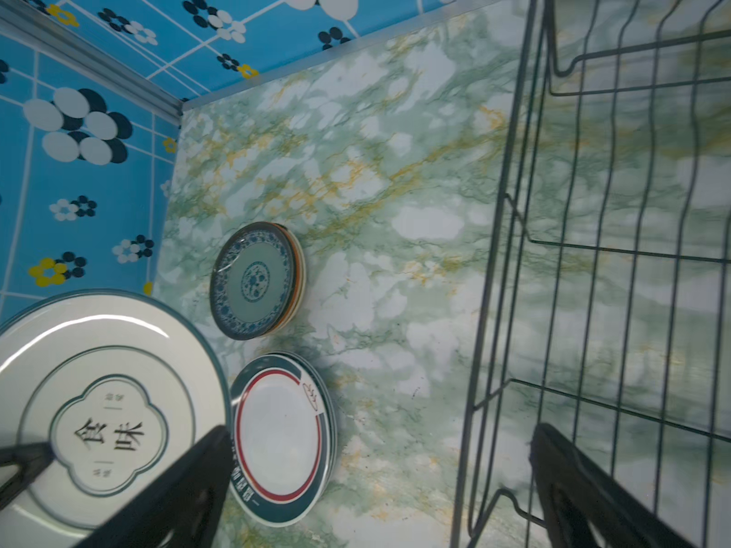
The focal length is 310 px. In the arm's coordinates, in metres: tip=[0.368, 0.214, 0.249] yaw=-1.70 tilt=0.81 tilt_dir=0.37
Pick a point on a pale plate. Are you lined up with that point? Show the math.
Pale plate: at (97, 373)
Going straight down, the gripper lands at: (482, 375)
Gap right in the picture ≈ -0.253 m
Gap up in the picture ≈ 0.005 m
Picture right, in the arm's axes = (cos(yaw), sin(yaw)) = (cos(-1.70), sin(-1.70)) = (-0.129, -0.992)
Picture up, in the arm's axes = (-sin(yaw), cos(yaw)) = (0.992, -0.129)
Move = gap right × picture right + gap up × picture up = -0.253 × (-0.129, -0.992) + 0.005 × (0.992, -0.129) = (0.038, 0.250) m
New position = tip + move = (0.368, 0.214) + (0.038, 0.250) = (0.406, 0.464) m
Length of the move = √(0.038² + 0.250²) = 0.253 m
Lined up (within 0.02 m)? 0.253 ≥ 0.02, so no
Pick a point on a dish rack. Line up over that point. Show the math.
Dish rack: at (634, 345)
Going straight down, the gripper lands at: (482, 375)
Gap right in the picture ≈ 0.120 m
Gap up in the picture ≈ 0.028 m
Picture right, in the arm's axes = (cos(yaw), sin(yaw)) = (cos(-1.70), sin(-1.70)) = (-0.129, -0.992)
Picture up, in the arm's axes = (-sin(yaw), cos(yaw)) = (0.992, -0.129)
Move = gap right × picture right + gap up × picture up = 0.120 × (-0.129, -0.992) + 0.028 × (0.992, -0.129) = (0.012, -0.123) m
New position = tip + move = (0.368, 0.214) + (0.012, -0.123) = (0.380, 0.091) m
Length of the move = √(0.012² + (-0.123)²) = 0.124 m
Lined up to begin with (within 0.02 m)? 0.124 ≥ 0.02, so no
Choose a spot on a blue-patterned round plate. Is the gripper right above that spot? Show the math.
Blue-patterned round plate: at (253, 272)
Going straight down, the gripper lands at: (482, 375)
Gap right in the picture ≈ -0.290 m
Gap up in the picture ≈ 0.116 m
Picture right, in the arm's axes = (cos(yaw), sin(yaw)) = (cos(-1.70), sin(-1.70)) = (-0.129, -0.992)
Picture up, in the arm's axes = (-sin(yaw), cos(yaw)) = (0.992, -0.129)
Move = gap right × picture right + gap up × picture up = -0.290 × (-0.129, -0.992) + 0.116 × (0.992, -0.129) = (0.152, 0.273) m
New position = tip + move = (0.368, 0.214) + (0.152, 0.273) = (0.520, 0.487) m
Length of the move = √(0.152² + 0.273²) = 0.312 m
Lined up (within 0.02 m)? 0.312 ≥ 0.02, so no
